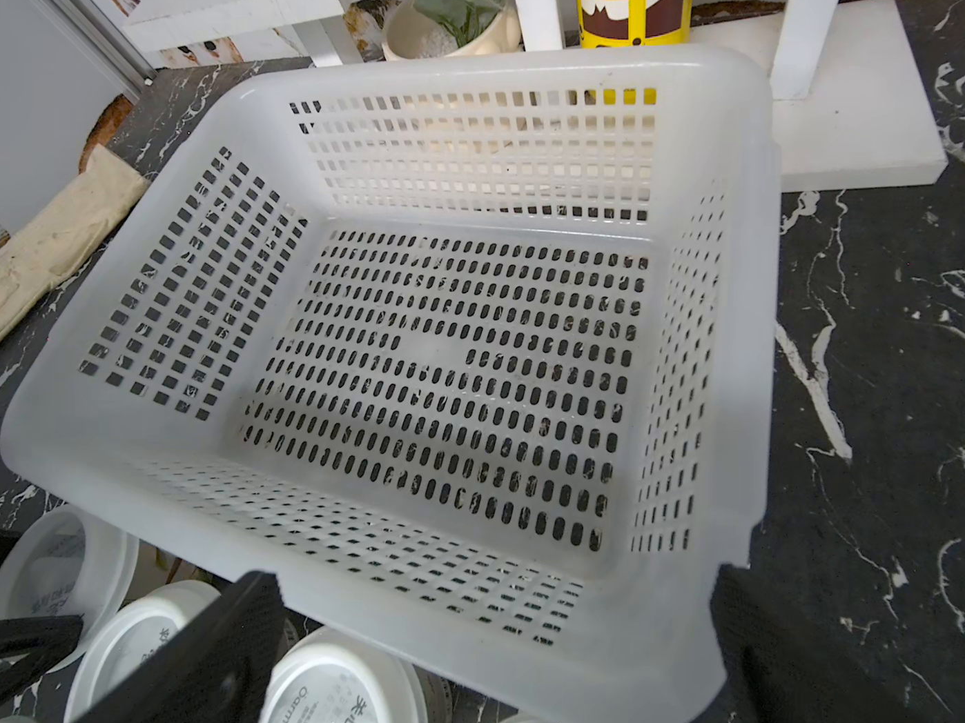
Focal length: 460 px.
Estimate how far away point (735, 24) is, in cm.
35.3
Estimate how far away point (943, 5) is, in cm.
33.1
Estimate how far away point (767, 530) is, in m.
0.222
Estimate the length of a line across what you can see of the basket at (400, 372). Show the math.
Actual span: about 26.8 cm
Edges: (330, 624), (590, 51)
Apparent span = sqrt((590 - 330)^2 + (624 - 51)^2) = 629 px
